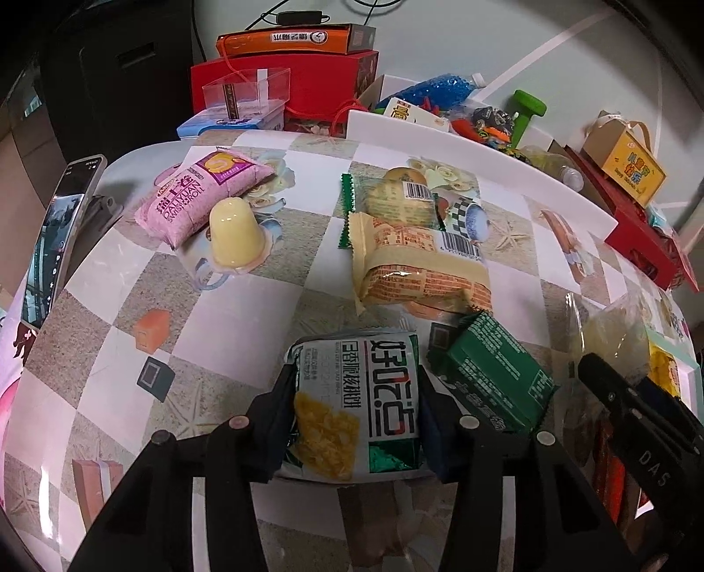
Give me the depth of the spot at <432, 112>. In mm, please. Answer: 370
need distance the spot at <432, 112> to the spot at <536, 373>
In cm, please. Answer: 44.8
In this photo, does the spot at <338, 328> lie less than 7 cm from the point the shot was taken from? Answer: No
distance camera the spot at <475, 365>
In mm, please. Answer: 121
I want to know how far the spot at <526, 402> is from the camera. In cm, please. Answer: 11.3
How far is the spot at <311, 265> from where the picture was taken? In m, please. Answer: 0.170
